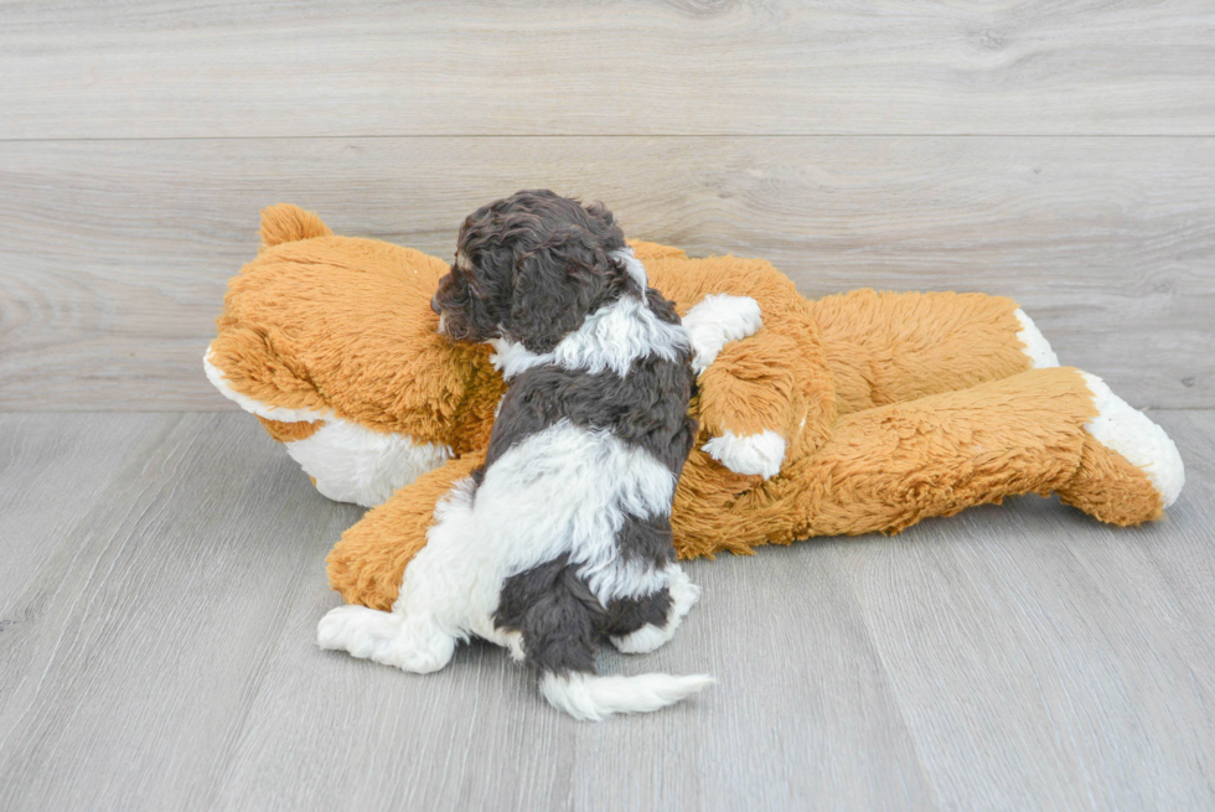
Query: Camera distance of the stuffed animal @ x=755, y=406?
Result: 75 centimetres
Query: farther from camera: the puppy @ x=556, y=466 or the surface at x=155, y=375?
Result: The surface at x=155, y=375
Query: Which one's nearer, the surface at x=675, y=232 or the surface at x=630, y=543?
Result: The surface at x=630, y=543
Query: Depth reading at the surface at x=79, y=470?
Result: 92 centimetres
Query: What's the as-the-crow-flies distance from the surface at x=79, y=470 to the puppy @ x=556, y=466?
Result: 44 centimetres
